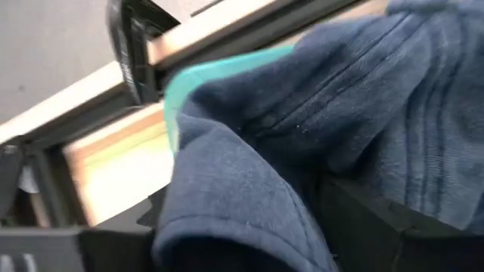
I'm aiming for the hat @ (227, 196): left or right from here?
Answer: left
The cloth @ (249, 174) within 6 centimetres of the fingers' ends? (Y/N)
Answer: Y
